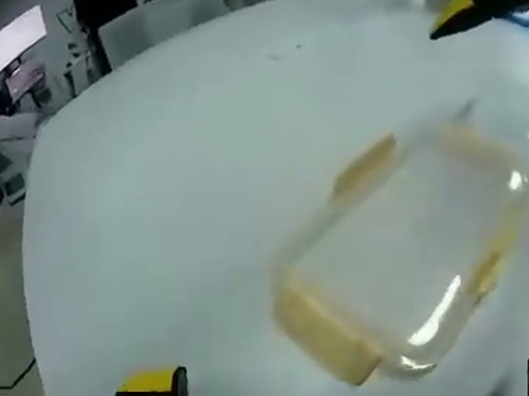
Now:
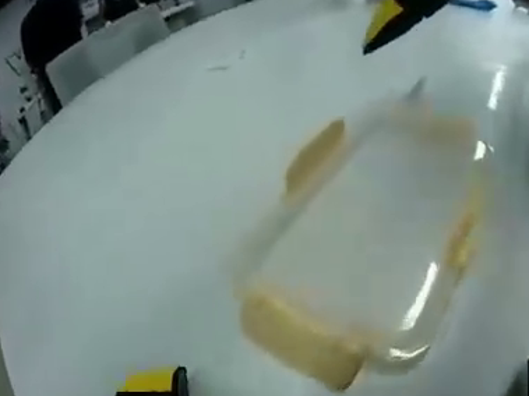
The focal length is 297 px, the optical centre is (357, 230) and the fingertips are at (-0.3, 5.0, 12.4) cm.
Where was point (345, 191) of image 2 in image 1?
[387, 203]
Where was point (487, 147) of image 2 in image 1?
[523, 177]
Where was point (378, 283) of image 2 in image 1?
[403, 295]
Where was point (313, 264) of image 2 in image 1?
[347, 269]
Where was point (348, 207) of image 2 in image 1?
[387, 218]
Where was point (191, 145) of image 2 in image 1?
[242, 133]
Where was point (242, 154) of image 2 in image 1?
[292, 150]
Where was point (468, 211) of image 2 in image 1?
[496, 238]
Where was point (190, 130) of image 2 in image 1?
[242, 117]
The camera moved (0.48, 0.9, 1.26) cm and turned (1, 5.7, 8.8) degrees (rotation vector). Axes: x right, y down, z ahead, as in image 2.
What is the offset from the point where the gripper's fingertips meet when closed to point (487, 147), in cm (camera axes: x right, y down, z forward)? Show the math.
Same point in image 1: (523, 177)
Lens distortion: significant, but it mostly cancels in the depth
With the camera's turn undone = (523, 177) rotated by (-1, -5.7, -8.8) degrees = (477, 163)
Disparity in y = 163 - 147 = 16 px
Pixels from centre = 163 - 230 = -67 px
Depth = (focal length * move down - pixels from centre * move ahead) / disparity = (297 * 0.9 - (-67) * 1.26) / 16 = (267.3 - (-84.42)) / 16 = 351.72 / 16 = 22.0 cm
Right of the camera ~ 10.6 cm
Down from the camera ~ -6.8 cm
Offset = (right, down, depth) - fingertips = (10.6, -6.8, 22.0) - (-0.3, 5.0, 12.4) = (10.9, -11.8, 9.6) cm
Between the fingers? no
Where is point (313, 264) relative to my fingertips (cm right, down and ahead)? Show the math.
Same point in image 1: (347, 269)
Lens distortion: small
With the camera's turn undone = (347, 269) rotated by (-1, -5.7, -8.8) degrees = (324, 278)
Disparity in y = 278 - 264 = 14 px
Pixels from centre = 278 - 230 = 48 px
Depth = (focal length * move down - pixels from centre * move ahead) / disparity = (297 * 0.9 - 48 * 1.26) / 14 = (267.3 - 60.48) / 14 = 206.82 / 14 = 14.8 cm
Right of the camera = (x - centre x) * depth / focal length = (313 - 357) * 14.8 / 297 = -2.2 cm
Down from the camera = (y - centre y) * depth / focal length = (264 - 230) * 14.8 / 297 = 1.7 cm
Offset = (right, down, depth) - fingertips = (-2.2, 1.7, 14.8) - (-0.3, 5.0, 12.4) = (-1.9, -3.3, 2.4) cm
Between the fingers? no
